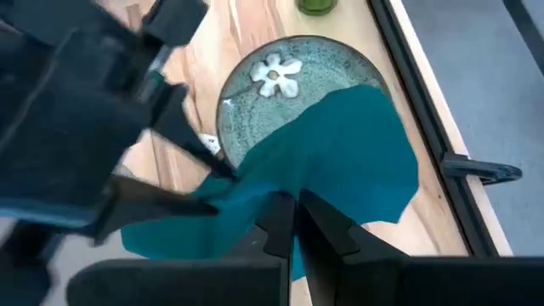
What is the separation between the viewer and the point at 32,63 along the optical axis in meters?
0.084

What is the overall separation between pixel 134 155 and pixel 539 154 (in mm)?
1445

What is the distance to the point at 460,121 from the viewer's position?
3.744 feet

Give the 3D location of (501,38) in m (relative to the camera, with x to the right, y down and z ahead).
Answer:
(1.018, -0.509, 1.198)

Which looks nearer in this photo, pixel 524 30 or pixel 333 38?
pixel 333 38

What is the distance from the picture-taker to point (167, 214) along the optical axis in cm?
16.8

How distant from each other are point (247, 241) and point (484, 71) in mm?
1497

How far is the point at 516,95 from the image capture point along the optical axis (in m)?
1.140

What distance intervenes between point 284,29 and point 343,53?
9.5 cm

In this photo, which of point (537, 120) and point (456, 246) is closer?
point (456, 246)

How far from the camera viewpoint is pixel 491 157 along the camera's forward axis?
1.100 metres

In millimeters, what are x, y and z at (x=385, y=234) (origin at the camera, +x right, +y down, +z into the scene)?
(135, 94, 320)

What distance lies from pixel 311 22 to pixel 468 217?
0.313 m

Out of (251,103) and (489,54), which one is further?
(489,54)

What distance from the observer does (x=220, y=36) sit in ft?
1.284

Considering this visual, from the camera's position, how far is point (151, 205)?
0.157 meters

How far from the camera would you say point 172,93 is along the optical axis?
0.149m

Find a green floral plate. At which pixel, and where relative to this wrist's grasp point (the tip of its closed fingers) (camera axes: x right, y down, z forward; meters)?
[289,94], offset (0.014, -0.095, 0.244)
